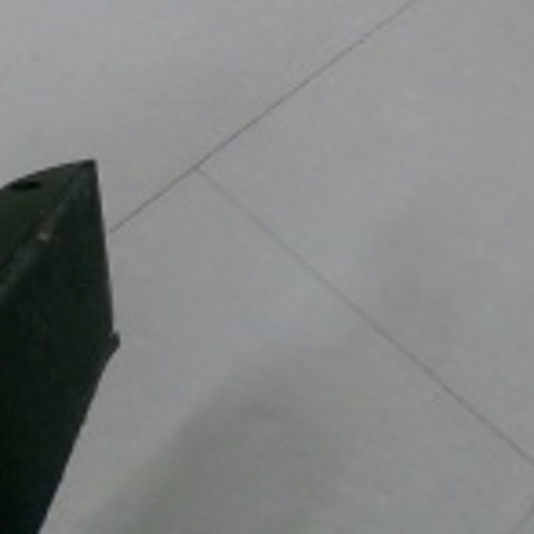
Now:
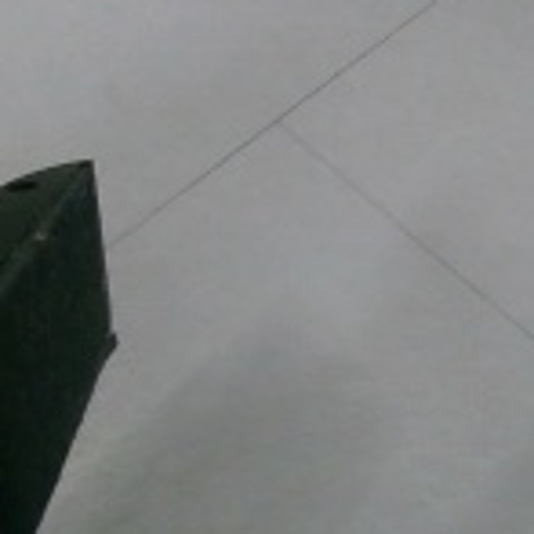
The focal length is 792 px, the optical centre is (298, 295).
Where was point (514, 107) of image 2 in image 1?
[425, 150]
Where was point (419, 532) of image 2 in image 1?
out of view
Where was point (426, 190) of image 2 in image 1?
[337, 234]
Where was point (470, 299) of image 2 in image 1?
[376, 341]
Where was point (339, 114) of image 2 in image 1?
[256, 160]
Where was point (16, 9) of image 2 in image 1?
out of view
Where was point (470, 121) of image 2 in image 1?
[382, 165]
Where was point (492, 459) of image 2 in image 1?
[392, 497]
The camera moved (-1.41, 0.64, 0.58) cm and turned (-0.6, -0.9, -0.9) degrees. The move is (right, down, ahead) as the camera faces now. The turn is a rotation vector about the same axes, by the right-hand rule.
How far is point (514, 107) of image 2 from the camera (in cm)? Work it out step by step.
In image 1: (425, 150)
Lens distortion: small
Corrected for the turn = (425, 150) rotated by (0.6, 0.9, 0.9) degrees = (440, 143)
Parallax in x = 440 - 514 = -74 px
Pixels from centre = 440 - 298 = 142 px
Depth = (focal length * move right - pixels from centre * move ahead) / parallax = (792 * (-1.41) - 142 * 0.58) / (-74) = (-1116.72 - 82.36) / (-74) = -1199.08 / (-74) = 16.2 cm
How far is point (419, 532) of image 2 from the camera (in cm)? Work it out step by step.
In image 1: out of view, so can't triangulate
Estimated depth ≈ 12.3 cm
